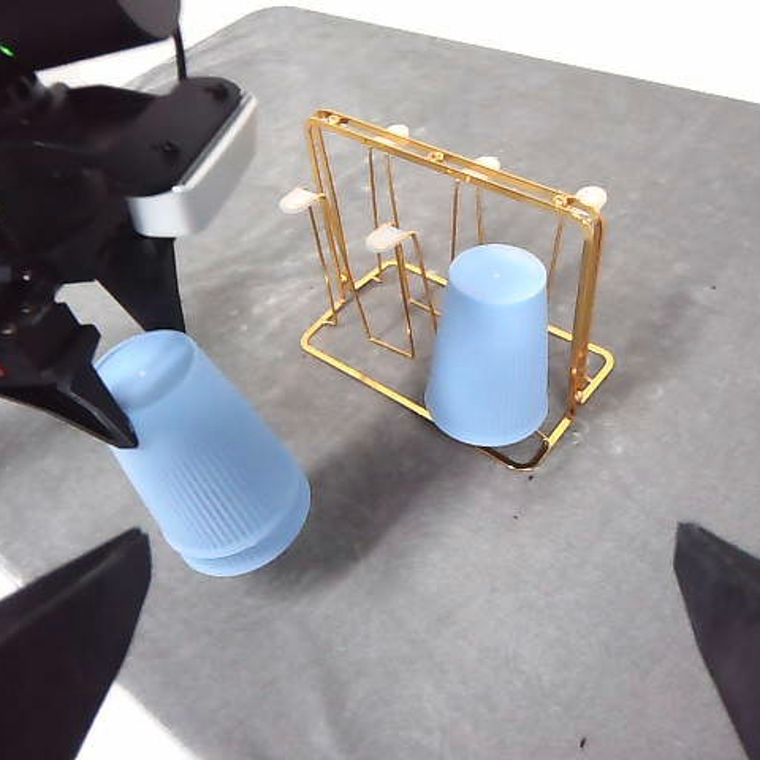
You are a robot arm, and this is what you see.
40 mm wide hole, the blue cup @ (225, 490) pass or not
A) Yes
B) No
B)
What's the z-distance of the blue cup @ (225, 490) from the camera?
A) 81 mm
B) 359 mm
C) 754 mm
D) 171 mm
B)
